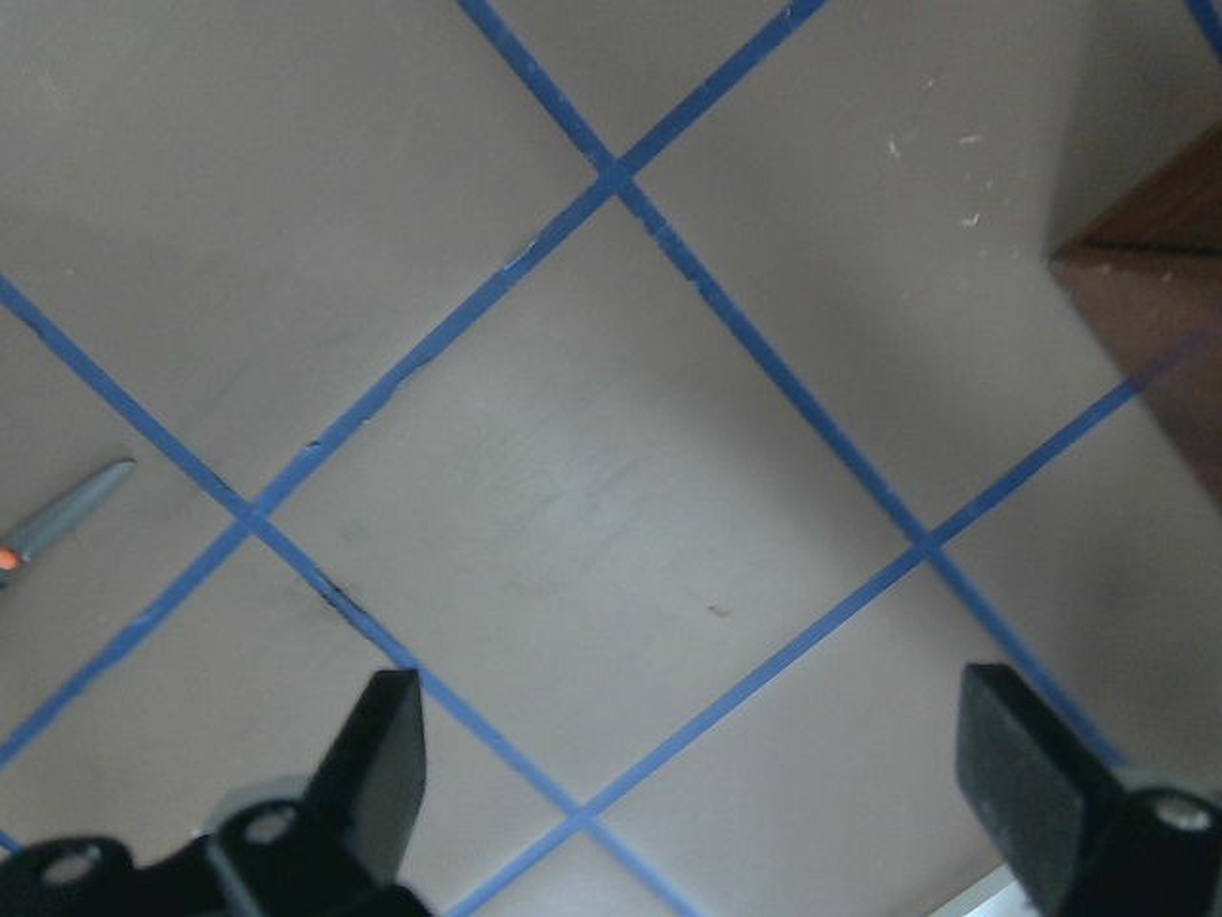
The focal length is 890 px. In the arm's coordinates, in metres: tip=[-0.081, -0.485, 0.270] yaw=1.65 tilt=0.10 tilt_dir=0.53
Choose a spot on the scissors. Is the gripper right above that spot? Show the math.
Scissors: at (23, 543)
Where the gripper would land: (638, 369)
Error right in the picture ≈ -0.306 m
Error up in the picture ≈ -0.081 m
Picture right, in the arm's axes = (cos(yaw), sin(yaw)) = (cos(1.65), sin(1.65)) = (-0.079, 0.997)
Picture up, in the arm's axes = (-sin(yaw), cos(yaw)) = (-0.997, -0.079)
Move = error right · picture right + error up · picture up = -0.306 · (-0.079, 0.997) + (-0.081) · (-0.997, -0.079) = (0.105, -0.299) m
New position = tip + move = (-0.081, -0.485) + (0.105, -0.299) = (0.024, -0.784) m
Distance to move = √(0.105² + (-0.299)²) = 0.317 m
Lined up (within 0.02 m)? 0.317 ≥ 0.02, so no
